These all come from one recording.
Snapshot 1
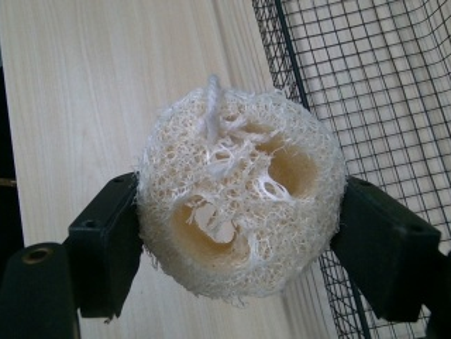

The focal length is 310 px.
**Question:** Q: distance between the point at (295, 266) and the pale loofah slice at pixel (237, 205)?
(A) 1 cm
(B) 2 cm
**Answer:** (B) 2 cm

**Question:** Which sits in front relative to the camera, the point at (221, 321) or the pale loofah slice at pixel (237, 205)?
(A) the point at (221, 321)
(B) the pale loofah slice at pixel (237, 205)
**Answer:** (B) the pale loofah slice at pixel (237, 205)

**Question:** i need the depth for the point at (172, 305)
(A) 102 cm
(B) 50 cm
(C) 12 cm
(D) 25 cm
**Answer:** (D) 25 cm

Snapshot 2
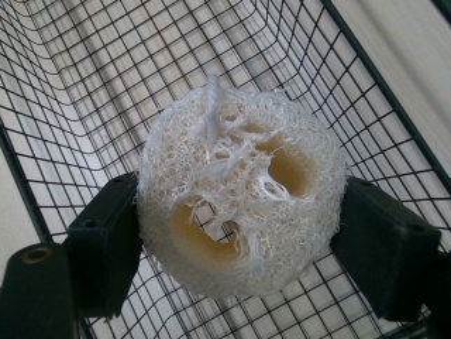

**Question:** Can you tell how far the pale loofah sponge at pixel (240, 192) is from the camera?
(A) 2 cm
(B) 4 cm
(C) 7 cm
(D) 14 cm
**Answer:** (C) 7 cm

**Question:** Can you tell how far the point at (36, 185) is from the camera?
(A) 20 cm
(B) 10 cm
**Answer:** (A) 20 cm

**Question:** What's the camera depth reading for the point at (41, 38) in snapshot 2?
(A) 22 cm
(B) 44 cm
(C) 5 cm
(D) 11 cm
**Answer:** (A) 22 cm

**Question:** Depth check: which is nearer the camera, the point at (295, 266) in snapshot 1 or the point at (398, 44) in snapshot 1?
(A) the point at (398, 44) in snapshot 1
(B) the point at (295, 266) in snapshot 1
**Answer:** (B) the point at (295, 266) in snapshot 1

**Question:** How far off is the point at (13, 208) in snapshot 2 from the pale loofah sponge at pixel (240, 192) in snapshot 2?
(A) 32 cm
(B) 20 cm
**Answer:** (B) 20 cm

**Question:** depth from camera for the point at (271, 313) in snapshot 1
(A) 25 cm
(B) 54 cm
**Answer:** (A) 25 cm

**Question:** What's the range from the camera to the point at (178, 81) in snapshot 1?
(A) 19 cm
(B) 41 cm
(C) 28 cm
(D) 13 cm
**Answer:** (C) 28 cm

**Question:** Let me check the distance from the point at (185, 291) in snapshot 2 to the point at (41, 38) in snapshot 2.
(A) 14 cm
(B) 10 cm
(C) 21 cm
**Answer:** (C) 21 cm

